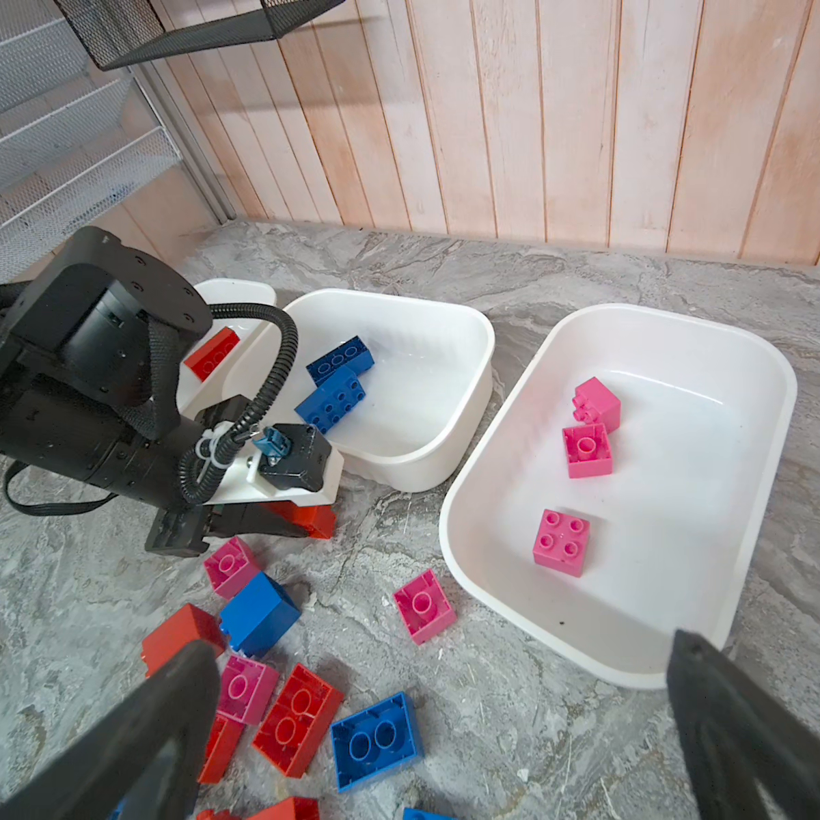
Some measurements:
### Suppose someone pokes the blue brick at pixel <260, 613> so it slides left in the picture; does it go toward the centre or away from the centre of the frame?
away from the centre

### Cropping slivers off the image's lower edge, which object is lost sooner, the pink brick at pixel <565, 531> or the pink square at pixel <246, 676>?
the pink square

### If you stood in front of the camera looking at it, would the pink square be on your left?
no

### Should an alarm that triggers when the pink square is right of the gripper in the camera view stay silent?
yes

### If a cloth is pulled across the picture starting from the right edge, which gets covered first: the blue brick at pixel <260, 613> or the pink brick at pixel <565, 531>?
the pink brick

